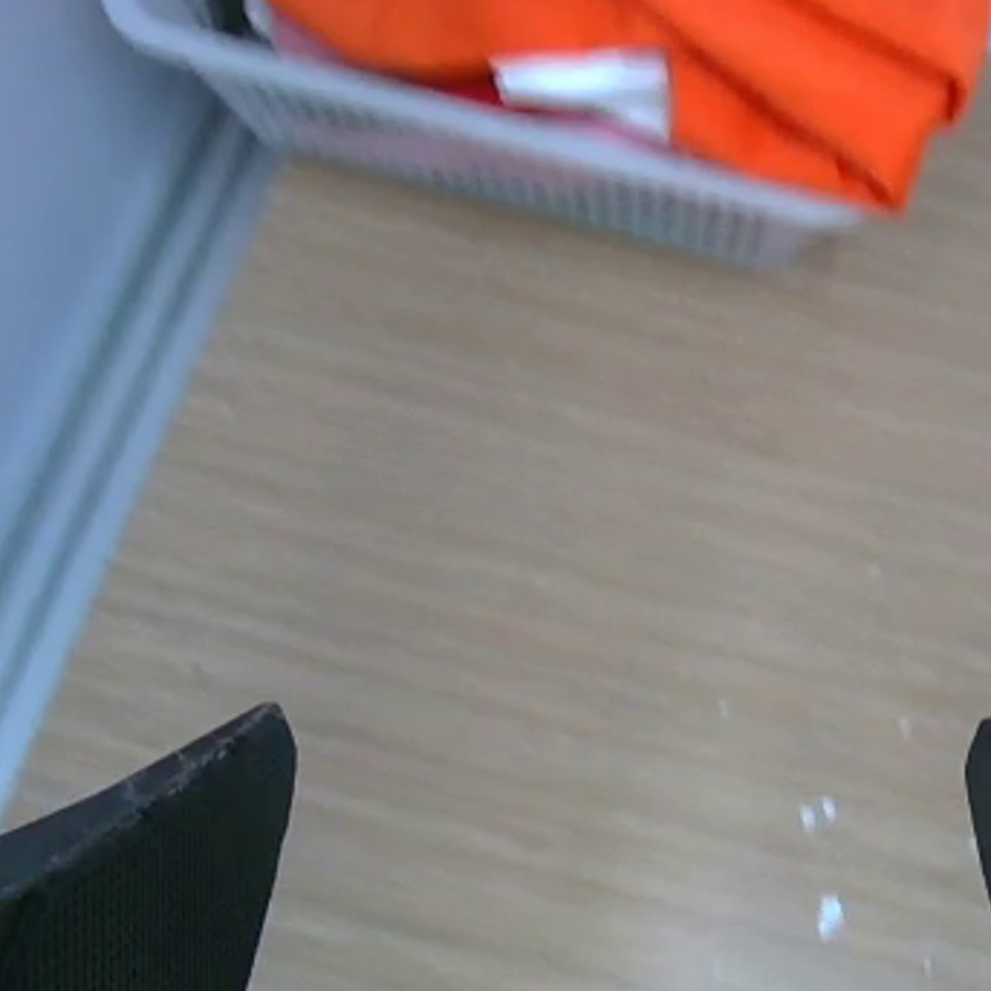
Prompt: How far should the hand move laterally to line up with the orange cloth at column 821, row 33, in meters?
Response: right by 0.067 meters

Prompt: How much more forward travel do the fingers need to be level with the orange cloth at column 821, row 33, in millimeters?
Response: 369 millimeters

